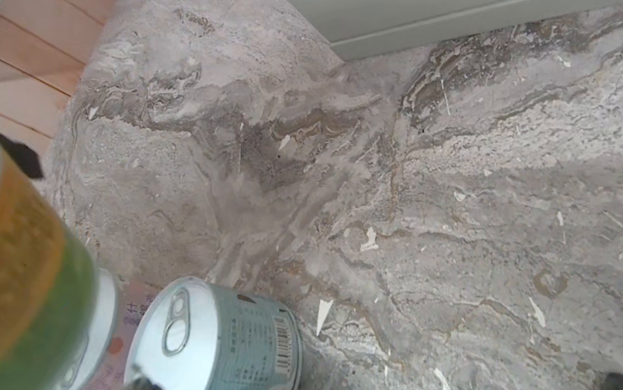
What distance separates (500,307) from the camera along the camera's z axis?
0.217 m

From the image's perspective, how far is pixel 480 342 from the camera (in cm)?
21.9

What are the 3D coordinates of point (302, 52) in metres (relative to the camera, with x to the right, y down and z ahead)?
(-0.007, -0.115, 0.388)

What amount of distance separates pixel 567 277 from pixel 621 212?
0.120ft

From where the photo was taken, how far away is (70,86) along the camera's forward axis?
0.780 meters

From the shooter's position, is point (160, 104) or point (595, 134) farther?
point (160, 104)

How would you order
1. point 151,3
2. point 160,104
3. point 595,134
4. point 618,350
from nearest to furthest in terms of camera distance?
point 618,350
point 595,134
point 160,104
point 151,3

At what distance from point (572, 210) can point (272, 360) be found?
173 millimetres

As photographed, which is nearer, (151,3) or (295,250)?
(295,250)

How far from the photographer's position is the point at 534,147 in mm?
228

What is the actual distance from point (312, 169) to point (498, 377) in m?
0.176

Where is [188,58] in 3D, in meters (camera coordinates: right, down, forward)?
(-0.132, -0.143, 0.521)

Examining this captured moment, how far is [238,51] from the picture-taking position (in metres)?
0.457

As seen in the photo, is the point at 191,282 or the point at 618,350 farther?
the point at 191,282

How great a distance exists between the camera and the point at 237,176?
387 mm

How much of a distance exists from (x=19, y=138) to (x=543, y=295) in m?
0.756

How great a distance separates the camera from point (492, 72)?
0.849 ft

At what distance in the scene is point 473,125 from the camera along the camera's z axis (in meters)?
0.256

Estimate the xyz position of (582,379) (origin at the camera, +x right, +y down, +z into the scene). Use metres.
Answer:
(0.112, 0.071, 0.187)

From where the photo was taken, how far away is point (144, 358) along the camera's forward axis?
0.924ft

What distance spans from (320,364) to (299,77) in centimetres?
20.7

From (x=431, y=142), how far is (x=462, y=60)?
0.178 feet

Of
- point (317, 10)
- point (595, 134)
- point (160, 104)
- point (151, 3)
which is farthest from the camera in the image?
point (151, 3)
